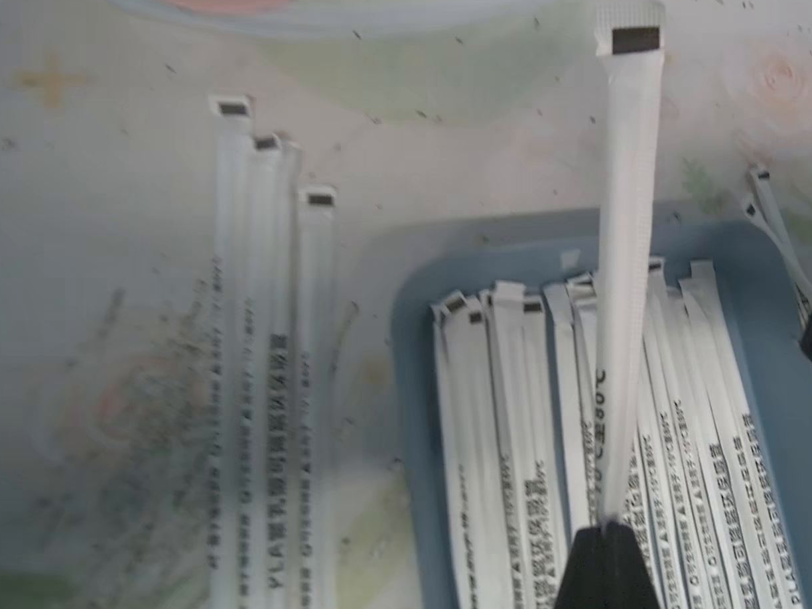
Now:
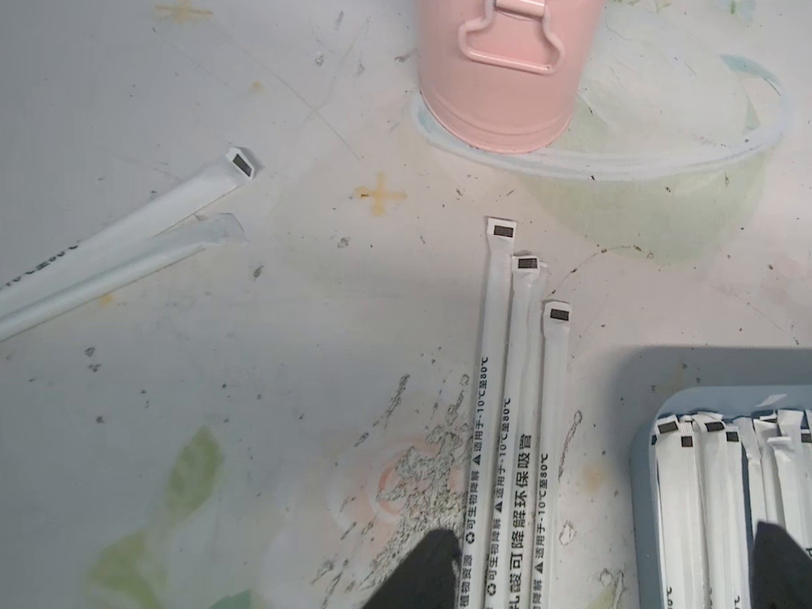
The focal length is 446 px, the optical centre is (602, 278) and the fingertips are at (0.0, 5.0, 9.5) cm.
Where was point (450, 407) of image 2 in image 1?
[184, 318]
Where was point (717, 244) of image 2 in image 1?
[525, 100]
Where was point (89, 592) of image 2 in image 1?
out of view
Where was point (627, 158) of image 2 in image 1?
[404, 7]
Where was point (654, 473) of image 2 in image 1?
[441, 354]
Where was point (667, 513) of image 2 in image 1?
[454, 391]
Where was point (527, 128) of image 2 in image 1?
out of view
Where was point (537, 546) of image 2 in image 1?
[302, 447]
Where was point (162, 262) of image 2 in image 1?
out of view
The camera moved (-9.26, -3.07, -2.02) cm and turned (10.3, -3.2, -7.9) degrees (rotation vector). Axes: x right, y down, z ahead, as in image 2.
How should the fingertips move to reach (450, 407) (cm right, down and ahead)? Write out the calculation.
In image 1: (184, 318)
Lens distortion: small
Corrected for the turn = (184, 318) rotated by (-10.3, 3.2, 7.9) degrees = (214, 341)
Shift in x = 214 - 450 = -236 px
Pixels from centre = 214 - 602 = -388 px
Depth = (focal length * move right - pixels from centre * move ahead) / shift = (446 * (-9.26) - (-388) * (-2.02)) / (-236) = (-4129.96 - 783.76) / (-236) = -4913.72 / (-236) = 20.8 cm
Right of the camera ~ -7.0 cm
Down from the camera ~ 5.6 cm
Offset = (right, down, depth) - fingertips = (-7.0, 5.6, 20.8) - (0.0, 5.0, 9.5) = (-7.0, 0.6, 11.3) cm
Between the fingers? no
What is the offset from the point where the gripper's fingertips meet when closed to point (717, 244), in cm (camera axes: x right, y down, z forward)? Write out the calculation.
In image 1: (525, 100)
Lens distortion: small
Corrected for the turn = (525, 100) rotated by (-10.3, 3.2, 7.9) degrees = (572, 182)
Shift in x = 572 - 717 = -145 px
Pixels from centre = 572 - 602 = -30 px
Depth = (focal length * move right - pixels from centre * move ahead) / shift = (446 * (-9.26) - (-30) * (-2.02)) / (-145) = (-4129.96 - 60.6) / (-145) = -4190.56 / (-145) = 28.9 cm
Right of the camera = (x - centre x) * depth / focal length = (717 - 602) * 28.9 / 446 = 7.5 cm
Down from the camera = (y - centre y) * depth / focal length = (244 - 278) * 28.9 / 446 = -2.2 cm
Offset = (right, down, depth) - fingertips = (7.5, -2.2, 28.9) - (0.0, 5.0, 9.5) = (7.5, -7.2, 19.4) cm
Between the fingers? no
